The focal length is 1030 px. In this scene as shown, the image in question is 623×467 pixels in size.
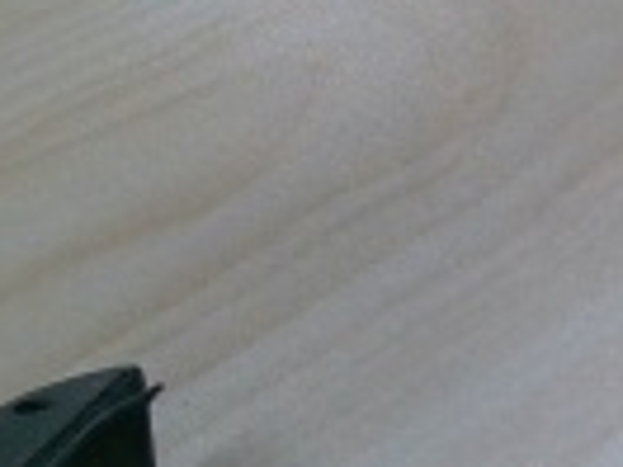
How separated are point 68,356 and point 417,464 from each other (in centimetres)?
4.2

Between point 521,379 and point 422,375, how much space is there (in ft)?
0.036

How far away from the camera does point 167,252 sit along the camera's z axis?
4.93 inches

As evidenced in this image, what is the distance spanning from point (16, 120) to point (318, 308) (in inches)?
1.94

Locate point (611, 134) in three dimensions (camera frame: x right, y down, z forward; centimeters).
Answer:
(3.7, -1.2, 12.5)

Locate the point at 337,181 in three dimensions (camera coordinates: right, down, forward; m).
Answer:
(0.004, -0.006, 0.127)

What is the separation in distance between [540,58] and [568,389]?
4.7cm

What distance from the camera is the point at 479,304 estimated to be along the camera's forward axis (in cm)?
11.5

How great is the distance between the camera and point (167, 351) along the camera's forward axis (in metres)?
0.118

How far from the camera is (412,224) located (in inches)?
4.81

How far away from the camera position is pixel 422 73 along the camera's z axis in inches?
5.32

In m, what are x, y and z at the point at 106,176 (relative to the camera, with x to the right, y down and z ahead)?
(-0.024, -0.006, 0.133)

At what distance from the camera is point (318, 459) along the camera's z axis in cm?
10.7

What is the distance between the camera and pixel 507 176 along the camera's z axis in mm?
124

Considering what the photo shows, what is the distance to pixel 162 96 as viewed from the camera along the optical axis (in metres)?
0.139

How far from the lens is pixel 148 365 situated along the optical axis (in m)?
0.117
